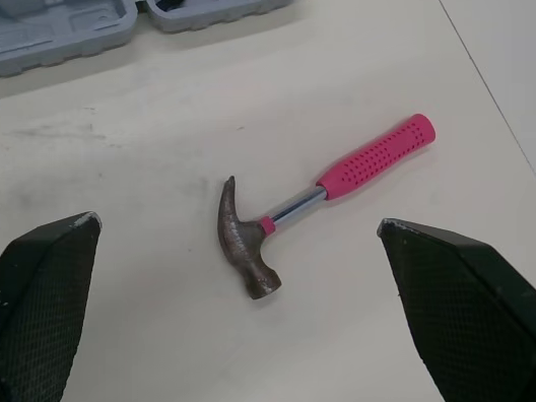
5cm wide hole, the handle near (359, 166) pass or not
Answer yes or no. yes
